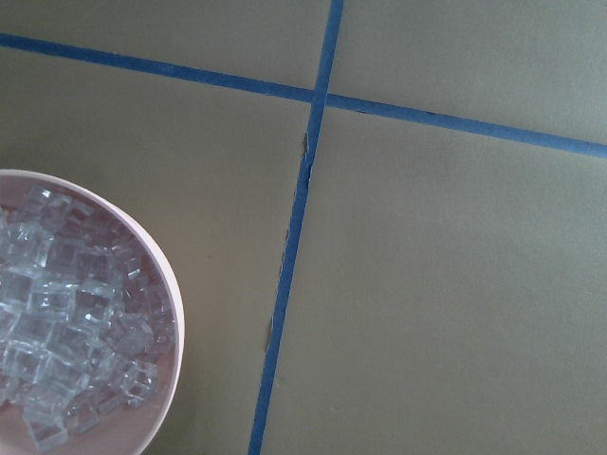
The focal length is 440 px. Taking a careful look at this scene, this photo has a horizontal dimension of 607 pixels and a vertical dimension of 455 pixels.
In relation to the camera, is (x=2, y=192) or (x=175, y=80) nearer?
(x=2, y=192)

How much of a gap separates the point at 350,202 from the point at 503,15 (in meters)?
0.19

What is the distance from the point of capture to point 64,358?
11.53 inches

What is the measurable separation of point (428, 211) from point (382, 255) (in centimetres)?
5.0

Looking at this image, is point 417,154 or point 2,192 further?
point 417,154

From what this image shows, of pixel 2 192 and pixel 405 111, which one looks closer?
pixel 2 192

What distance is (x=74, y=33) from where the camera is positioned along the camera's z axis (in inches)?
13.49

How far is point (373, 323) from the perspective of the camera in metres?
0.36

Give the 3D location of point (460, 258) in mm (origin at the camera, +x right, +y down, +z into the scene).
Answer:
(126, 26, 354)

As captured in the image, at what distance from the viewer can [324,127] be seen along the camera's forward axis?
1.141ft

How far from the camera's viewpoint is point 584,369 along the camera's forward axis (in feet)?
1.18

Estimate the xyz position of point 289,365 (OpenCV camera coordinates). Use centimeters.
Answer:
(-1.2, 11.3, 35.6)

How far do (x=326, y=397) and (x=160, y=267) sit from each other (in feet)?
0.61

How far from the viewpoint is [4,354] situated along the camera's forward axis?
0.29m

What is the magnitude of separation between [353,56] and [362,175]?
9.4 centimetres

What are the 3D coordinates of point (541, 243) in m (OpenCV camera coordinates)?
(0.191, 0.014, 0.354)

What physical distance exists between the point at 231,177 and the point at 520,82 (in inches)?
9.48

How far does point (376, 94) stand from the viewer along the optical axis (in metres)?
0.35

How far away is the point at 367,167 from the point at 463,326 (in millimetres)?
151

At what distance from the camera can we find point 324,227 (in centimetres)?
35.1

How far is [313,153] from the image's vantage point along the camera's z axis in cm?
34.8
